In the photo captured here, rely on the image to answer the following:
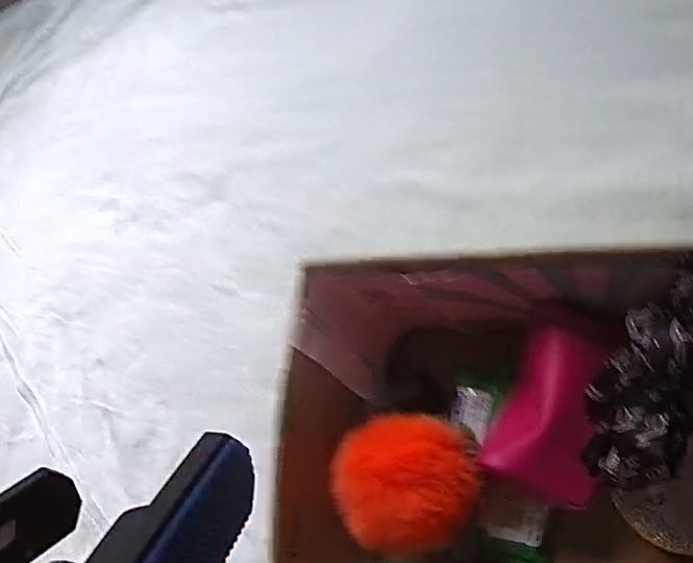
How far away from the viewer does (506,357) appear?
366 mm

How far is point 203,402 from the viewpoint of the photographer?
0.496 metres

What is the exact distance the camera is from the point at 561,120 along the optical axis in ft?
1.355

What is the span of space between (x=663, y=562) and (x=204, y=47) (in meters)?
0.635

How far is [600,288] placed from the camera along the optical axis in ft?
0.968

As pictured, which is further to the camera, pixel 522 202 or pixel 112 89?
pixel 112 89

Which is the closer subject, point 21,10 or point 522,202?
point 522,202

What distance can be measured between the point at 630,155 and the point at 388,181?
0.582 feet

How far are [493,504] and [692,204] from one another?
0.701ft

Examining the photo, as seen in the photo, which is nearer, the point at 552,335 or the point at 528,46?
the point at 552,335

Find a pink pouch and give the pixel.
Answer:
(546, 414)

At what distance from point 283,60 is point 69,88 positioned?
1.296 feet

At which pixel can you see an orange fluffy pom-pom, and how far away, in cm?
(407, 480), 29.3 cm

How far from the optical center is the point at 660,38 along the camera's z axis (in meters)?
0.392

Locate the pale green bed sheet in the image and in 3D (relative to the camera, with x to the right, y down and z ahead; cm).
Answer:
(510,20), at (12.1, -20.7, 46.4)

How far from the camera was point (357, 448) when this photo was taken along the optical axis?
317 mm

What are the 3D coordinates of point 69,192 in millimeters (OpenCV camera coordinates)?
(-330, -98, 697)

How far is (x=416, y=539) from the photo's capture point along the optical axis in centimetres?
29.5

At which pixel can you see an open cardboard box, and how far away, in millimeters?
[299,446], 336 millimeters

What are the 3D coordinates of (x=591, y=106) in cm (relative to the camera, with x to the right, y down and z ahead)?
(16.4, -12.1, 40.4)

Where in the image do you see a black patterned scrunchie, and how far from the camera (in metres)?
(661,384), 0.251 metres

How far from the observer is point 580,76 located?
1.366 feet
